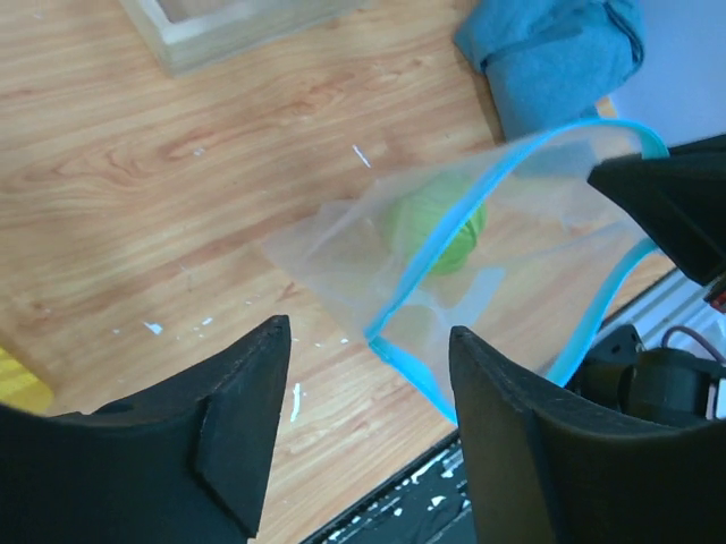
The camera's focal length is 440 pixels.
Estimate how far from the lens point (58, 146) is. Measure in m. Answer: The depth is 0.356 m.
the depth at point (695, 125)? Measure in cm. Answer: Close to 56.8 cm.
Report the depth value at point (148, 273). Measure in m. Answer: I'd say 0.368 m.
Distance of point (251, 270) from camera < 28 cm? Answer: No.
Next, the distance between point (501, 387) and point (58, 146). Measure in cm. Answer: Best guess: 40.6 cm.
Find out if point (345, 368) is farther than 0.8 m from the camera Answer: No.
